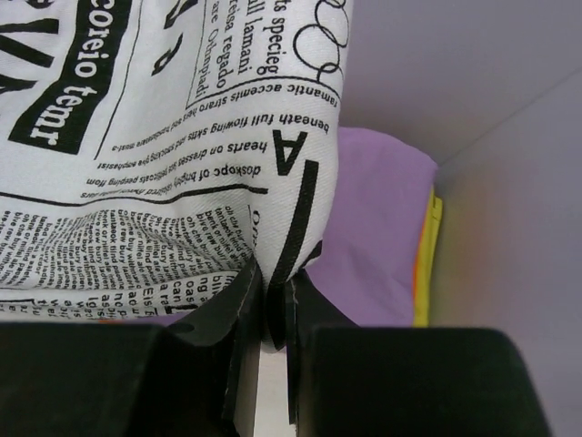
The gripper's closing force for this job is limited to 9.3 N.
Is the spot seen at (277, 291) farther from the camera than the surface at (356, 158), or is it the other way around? the surface at (356, 158)
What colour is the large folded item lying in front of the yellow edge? It is purple.
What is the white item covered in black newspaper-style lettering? It is a piece of printed fabric, possibly a garment.
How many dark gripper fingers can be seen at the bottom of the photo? There are two gripper fingers.
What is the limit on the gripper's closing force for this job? 9.3 N
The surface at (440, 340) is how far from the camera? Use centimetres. 3.4cm
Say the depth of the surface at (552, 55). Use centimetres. 31.6cm
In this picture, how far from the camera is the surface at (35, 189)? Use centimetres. 16.9cm
